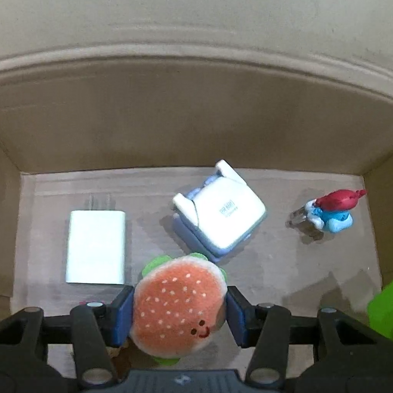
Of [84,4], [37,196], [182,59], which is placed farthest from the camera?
[37,196]

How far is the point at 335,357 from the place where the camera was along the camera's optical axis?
0.060 meters

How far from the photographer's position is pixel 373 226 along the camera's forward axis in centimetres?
23.0

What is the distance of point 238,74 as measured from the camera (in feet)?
0.430

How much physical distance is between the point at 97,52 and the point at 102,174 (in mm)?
113

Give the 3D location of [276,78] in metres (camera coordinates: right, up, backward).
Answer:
(0.041, 0.061, -0.133)

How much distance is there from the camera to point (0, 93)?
0.117 meters

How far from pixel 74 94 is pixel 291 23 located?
112 millimetres

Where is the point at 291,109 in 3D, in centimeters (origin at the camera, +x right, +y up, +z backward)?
(5.6, 5.2, -15.8)

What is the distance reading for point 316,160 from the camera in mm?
218

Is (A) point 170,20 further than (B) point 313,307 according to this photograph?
No

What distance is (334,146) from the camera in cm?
19.7

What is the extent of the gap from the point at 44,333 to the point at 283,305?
0.168 m

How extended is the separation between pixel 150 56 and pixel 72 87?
43 mm

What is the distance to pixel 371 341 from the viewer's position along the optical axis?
0.067 m

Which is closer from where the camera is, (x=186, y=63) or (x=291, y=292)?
(x=186, y=63)

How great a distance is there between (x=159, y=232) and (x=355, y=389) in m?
0.167

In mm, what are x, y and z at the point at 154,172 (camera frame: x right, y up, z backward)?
(-32, 18, -216)

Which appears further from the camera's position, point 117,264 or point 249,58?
point 117,264

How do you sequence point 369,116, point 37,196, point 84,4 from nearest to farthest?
point 84,4, point 369,116, point 37,196

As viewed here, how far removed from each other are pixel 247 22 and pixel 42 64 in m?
0.095

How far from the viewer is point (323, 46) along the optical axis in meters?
0.119

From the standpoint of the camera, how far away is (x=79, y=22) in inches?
3.95
